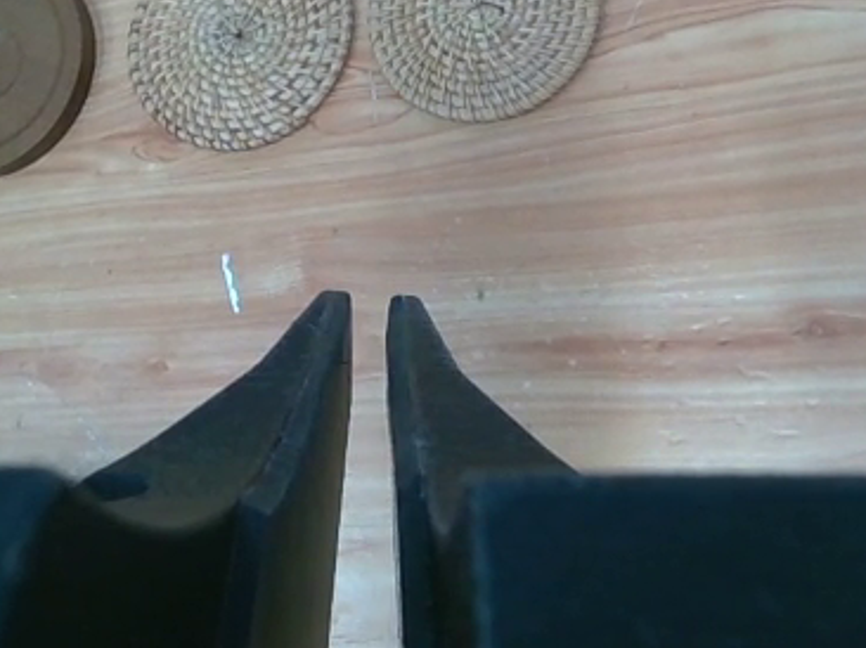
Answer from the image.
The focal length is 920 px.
Question: How far the fingers are from the tan woven coaster @ (x=242, y=20), in mm?
Answer: 286 millimeters

